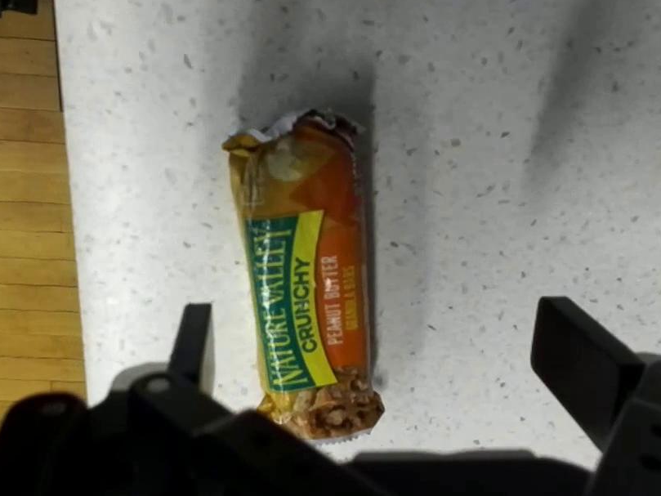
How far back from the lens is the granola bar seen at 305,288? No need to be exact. Around 20 cm.
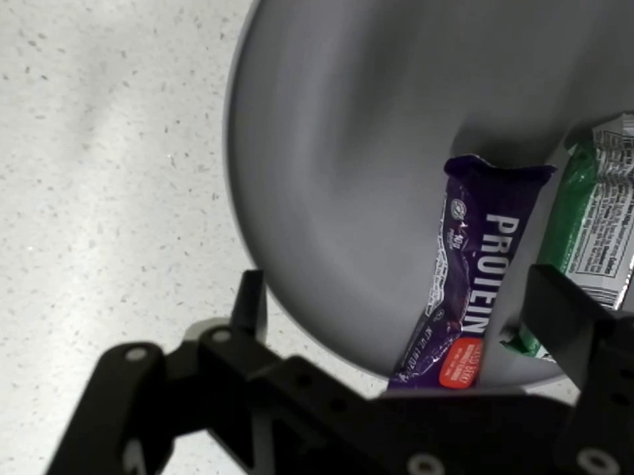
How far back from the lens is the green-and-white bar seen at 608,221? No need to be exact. Around 23 cm.
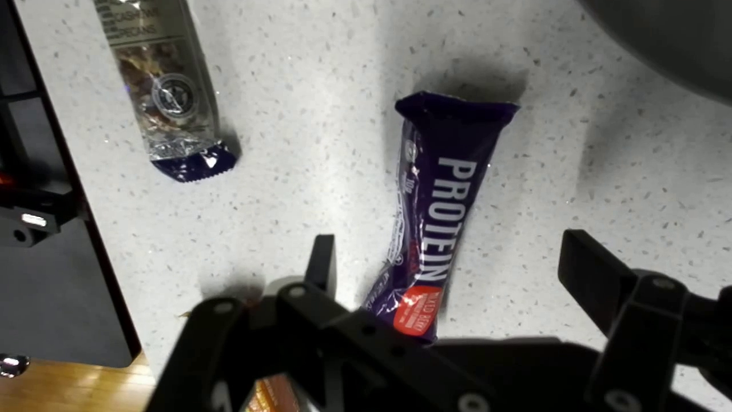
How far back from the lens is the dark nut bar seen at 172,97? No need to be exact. Around 19 cm.
